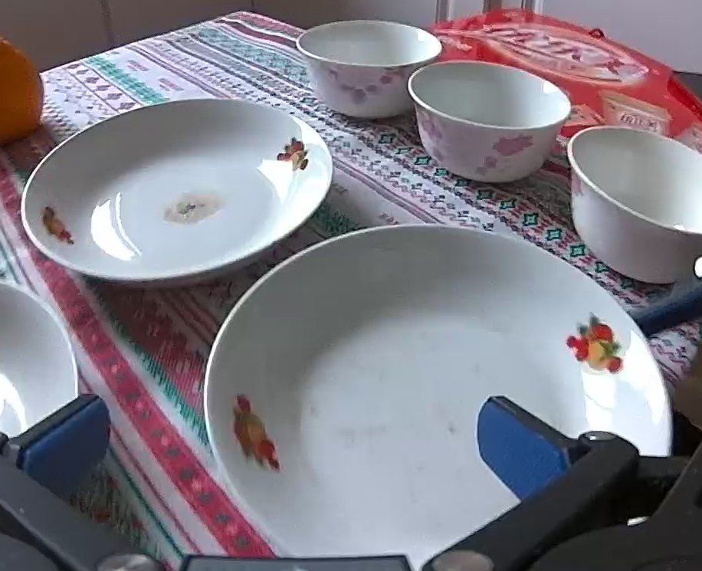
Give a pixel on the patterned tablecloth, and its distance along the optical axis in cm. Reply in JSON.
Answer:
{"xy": [139, 362], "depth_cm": 24.7}

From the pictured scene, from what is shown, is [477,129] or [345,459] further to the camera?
[477,129]

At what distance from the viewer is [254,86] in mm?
463

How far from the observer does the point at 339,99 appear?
0.40m

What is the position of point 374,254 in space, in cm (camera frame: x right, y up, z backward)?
(1.1, 1.4, -26.7)

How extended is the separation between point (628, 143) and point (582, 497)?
307 mm

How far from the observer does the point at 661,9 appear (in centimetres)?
65.4

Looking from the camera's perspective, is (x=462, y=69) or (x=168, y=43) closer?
(x=462, y=69)

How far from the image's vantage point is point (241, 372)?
21.8cm

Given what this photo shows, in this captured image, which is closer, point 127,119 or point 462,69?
point 127,119

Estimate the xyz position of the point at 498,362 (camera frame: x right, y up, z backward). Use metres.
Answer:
(0.066, -0.034, -0.248)

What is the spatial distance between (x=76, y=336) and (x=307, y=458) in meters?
0.13

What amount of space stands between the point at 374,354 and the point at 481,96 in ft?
0.77

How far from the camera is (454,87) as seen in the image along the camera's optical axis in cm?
38.6

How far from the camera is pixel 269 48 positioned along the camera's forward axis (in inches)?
20.86

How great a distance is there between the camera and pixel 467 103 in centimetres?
39.0

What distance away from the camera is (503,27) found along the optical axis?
63.3 cm

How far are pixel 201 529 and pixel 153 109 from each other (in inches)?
11.17
